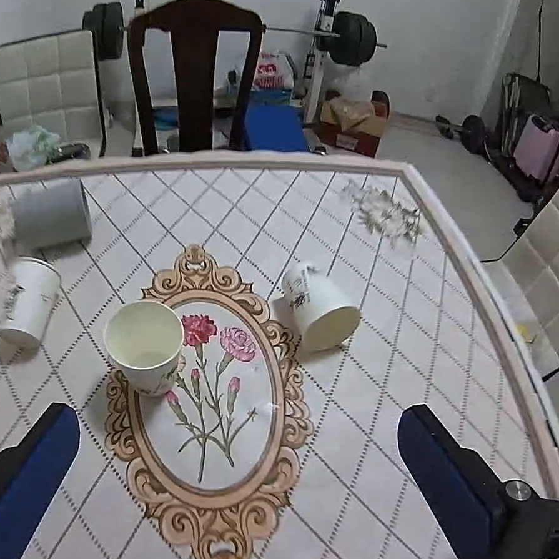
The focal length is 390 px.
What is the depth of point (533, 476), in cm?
34.1
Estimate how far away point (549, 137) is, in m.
1.752
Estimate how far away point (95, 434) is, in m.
0.357
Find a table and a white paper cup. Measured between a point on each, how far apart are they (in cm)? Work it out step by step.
Table: at (364, 497), depth ~ 33.6 cm
White paper cup: at (145, 350), depth ~ 36.0 cm
Difference across the image ~ 26.4 cm
Depth difference = 36.0 - 33.6 = 2.4 cm
Distance = sqrt(difference across the image**2 + depth difference**2) = sqrt(26.4**2 + 2.4**2) = 26.5 cm
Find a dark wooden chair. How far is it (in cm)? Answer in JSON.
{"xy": [193, 73], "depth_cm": 105.3}
